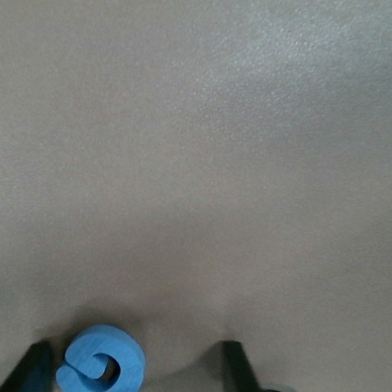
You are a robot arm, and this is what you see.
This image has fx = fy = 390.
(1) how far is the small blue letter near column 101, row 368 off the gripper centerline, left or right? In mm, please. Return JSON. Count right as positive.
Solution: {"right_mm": -12}
